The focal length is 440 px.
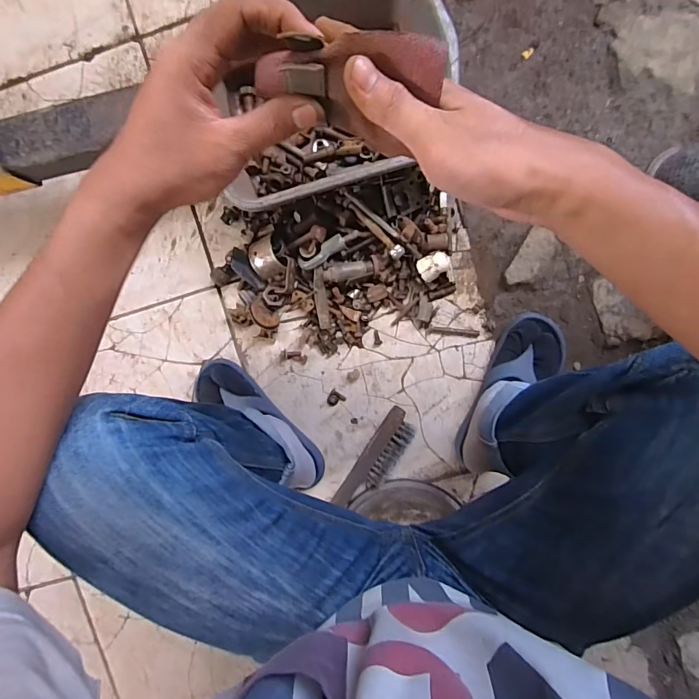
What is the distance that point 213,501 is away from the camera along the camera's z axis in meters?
0.323

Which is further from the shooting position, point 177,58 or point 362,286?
point 362,286

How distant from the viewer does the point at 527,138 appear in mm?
210

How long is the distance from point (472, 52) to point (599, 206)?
0.590 m

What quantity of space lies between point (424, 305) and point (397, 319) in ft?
0.153

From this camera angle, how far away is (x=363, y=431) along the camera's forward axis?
720mm

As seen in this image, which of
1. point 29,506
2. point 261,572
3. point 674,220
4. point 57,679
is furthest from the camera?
point 261,572

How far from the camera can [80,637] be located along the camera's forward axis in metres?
0.758

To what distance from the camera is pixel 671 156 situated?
2.023 ft

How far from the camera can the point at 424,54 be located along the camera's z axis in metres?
0.205

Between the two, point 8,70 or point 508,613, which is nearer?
point 508,613

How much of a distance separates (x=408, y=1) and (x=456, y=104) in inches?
19.91

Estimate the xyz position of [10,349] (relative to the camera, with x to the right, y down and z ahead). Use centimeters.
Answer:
(-17.8, 0.0, 23.2)

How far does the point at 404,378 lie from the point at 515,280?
0.225 metres

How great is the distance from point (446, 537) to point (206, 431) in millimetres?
274

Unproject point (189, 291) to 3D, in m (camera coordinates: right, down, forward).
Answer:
(-0.259, -0.094, 0.716)

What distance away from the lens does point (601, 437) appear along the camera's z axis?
313 millimetres

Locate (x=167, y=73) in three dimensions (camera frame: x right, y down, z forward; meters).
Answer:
(-0.091, -0.138, 0.221)

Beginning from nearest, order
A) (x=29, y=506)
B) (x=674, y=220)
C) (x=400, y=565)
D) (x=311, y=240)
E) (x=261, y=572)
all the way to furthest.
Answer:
(x=674, y=220), (x=29, y=506), (x=261, y=572), (x=400, y=565), (x=311, y=240)

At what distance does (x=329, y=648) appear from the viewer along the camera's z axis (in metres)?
0.320

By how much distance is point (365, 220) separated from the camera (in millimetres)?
661

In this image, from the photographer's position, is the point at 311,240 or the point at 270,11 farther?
the point at 311,240

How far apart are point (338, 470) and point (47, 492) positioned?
1.635 ft
